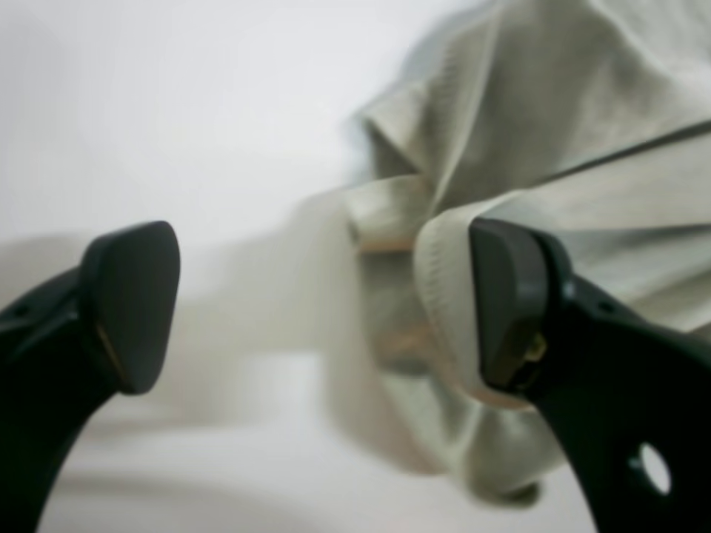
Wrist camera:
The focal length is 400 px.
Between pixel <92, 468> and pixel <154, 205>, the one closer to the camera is pixel <154, 205>.
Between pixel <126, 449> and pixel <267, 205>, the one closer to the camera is pixel <267, 205>.
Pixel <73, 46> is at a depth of 16 cm.
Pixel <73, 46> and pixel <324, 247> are 14 cm apart.
